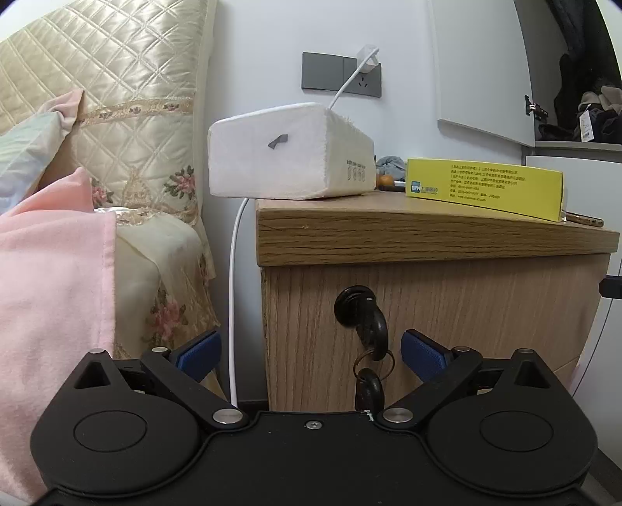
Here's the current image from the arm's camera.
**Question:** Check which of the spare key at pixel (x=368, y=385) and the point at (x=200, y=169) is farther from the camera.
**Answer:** point at (x=200, y=169)

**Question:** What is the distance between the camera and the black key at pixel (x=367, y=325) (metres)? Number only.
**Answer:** 0.119

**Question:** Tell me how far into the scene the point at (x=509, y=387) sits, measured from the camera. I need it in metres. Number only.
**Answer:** 0.062

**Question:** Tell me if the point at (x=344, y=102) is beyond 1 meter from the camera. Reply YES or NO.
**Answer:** NO.

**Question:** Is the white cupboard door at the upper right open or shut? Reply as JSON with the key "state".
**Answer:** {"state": "open"}

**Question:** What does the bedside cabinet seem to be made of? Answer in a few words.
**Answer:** Wood or wood-look board

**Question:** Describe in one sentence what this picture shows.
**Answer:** A black gripper with blue-padded fingers faces a bedside cabinet with keys at its lock, a white pack and a yellow box on top, and a bed with a quilted headboard on the left.

